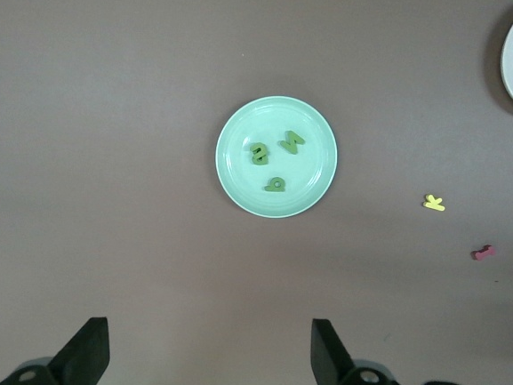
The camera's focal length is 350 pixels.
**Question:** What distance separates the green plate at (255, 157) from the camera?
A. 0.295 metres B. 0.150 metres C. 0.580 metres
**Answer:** C. 0.580 metres

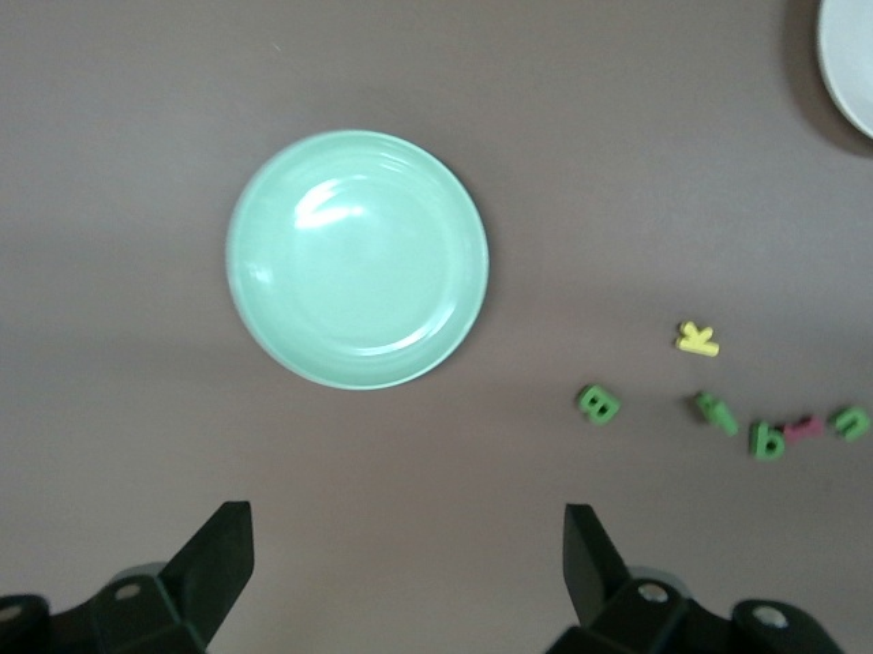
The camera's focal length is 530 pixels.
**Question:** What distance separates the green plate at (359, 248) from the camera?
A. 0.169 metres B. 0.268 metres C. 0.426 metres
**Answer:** C. 0.426 metres

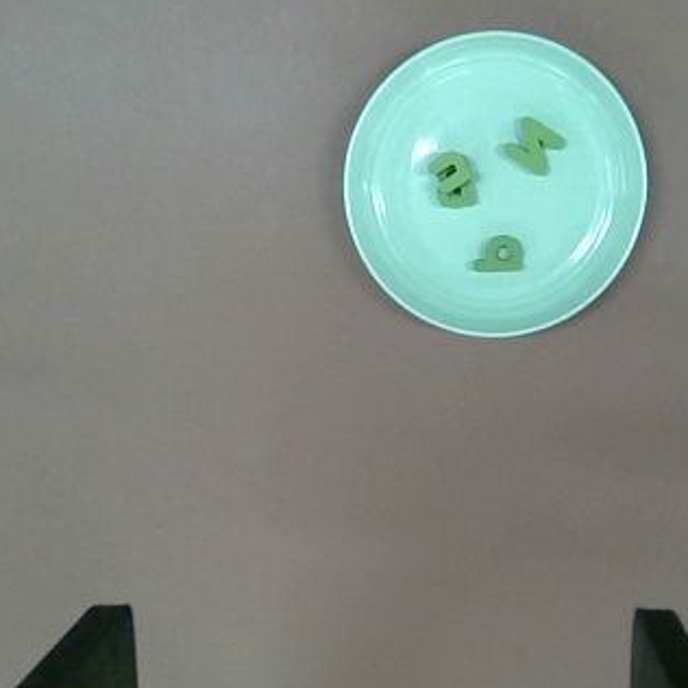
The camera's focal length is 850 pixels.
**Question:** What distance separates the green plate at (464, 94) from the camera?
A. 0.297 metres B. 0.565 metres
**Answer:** B. 0.565 metres

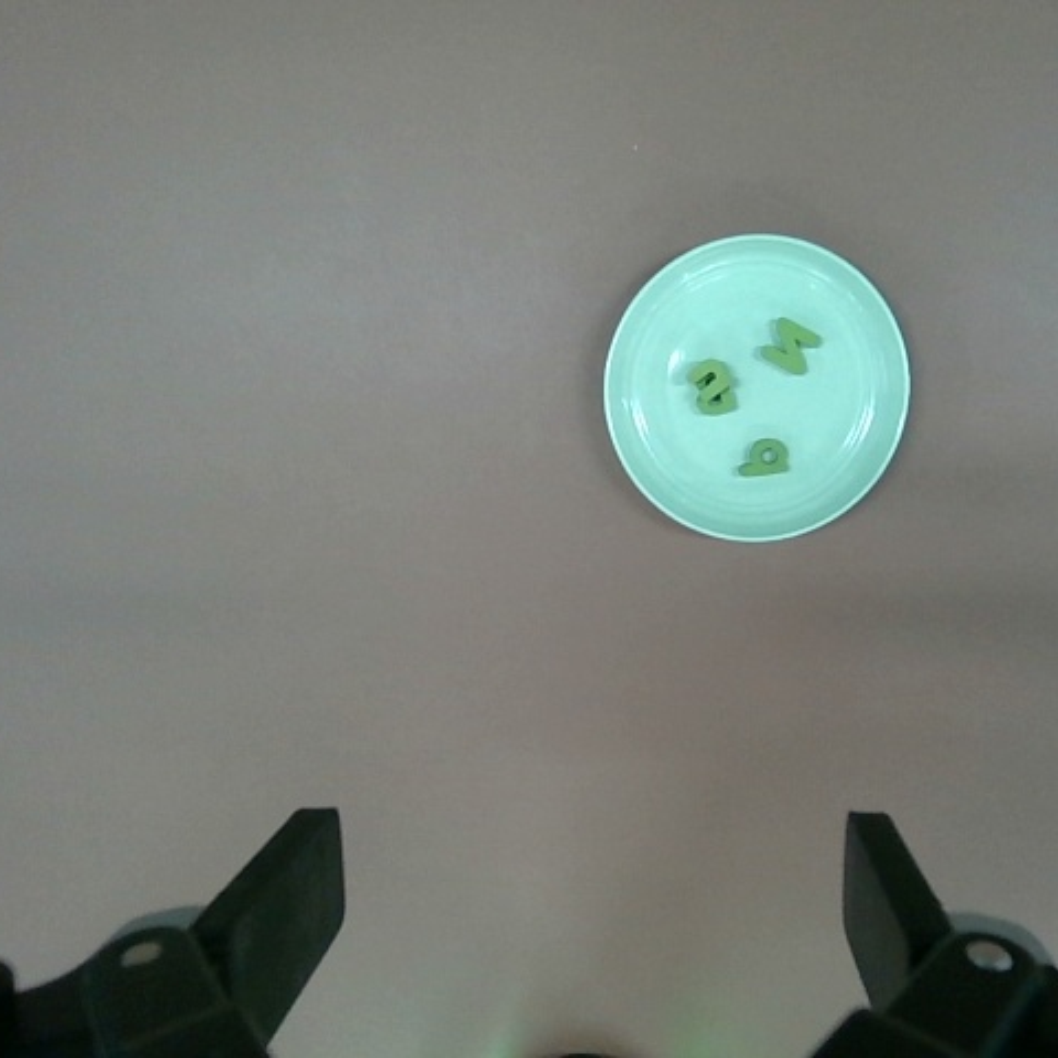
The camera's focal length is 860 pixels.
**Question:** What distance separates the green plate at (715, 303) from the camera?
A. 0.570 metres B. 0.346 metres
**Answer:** A. 0.570 metres

